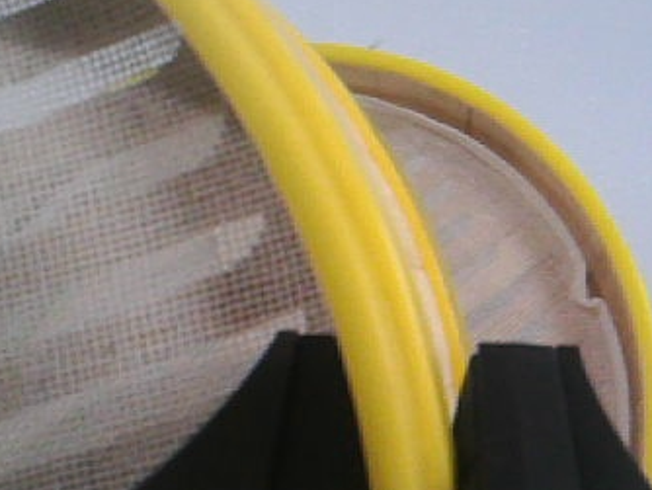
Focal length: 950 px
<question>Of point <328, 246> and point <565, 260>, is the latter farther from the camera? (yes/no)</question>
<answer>yes</answer>
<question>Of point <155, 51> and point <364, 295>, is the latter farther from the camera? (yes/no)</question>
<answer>no</answer>
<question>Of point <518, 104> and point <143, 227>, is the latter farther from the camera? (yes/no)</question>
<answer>no</answer>
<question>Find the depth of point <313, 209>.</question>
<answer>94 mm</answer>
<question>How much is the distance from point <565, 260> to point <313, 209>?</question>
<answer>204 mm</answer>
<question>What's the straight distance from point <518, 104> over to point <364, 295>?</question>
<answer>280 mm</answer>
